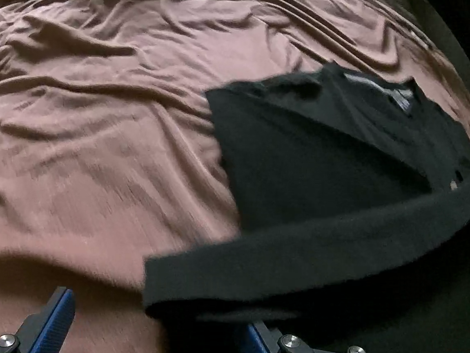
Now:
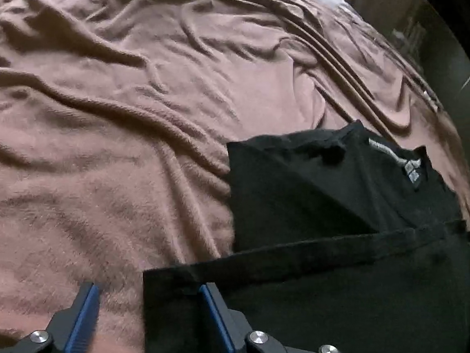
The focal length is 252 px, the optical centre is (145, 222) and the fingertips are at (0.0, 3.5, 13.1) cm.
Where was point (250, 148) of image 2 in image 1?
[224, 91]
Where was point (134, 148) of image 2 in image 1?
[132, 110]
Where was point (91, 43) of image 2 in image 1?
[89, 44]
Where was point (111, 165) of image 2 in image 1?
[116, 124]
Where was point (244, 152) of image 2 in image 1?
[219, 95]
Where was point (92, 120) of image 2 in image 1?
[98, 97]
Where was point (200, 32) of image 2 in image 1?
[178, 18]
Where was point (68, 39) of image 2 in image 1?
[70, 45]
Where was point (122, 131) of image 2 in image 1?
[122, 101]
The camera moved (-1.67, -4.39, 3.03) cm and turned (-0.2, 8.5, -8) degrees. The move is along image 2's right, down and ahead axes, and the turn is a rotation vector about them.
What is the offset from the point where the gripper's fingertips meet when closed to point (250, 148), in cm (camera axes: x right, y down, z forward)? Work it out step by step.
Same point in image 1: (224, 91)
Lens distortion: too large to triangulate
Depth ≈ 13.9 cm
Right of the camera ≈ 6.4 cm
Down from the camera ≈ -4.5 cm
Offset = (right, down, depth) - fingertips = (6.4, -4.5, 13.9) - (0.0, 3.5, 13.1) = (6.4, -8.0, 0.8) cm
Between the fingers? no
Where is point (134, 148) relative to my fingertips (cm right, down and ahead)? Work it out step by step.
Same point in image 1: (132, 110)
Lens distortion: too large to triangulate
Depth ≈ 14.4 cm
Right of the camera = (x - centre x) * depth / focal length = (134 - 145) * 14.4 / 252 = -0.6 cm
Down from the camera = (y - centre y) * depth / focal length = (148 - 222) * 14.4 / 252 = -4.2 cm
Offset = (right, down, depth) - fingertips = (-0.6, -4.2, 14.4) - (0.0, 3.5, 13.1) = (-0.6, -7.7, 1.3) cm
Between the fingers? no
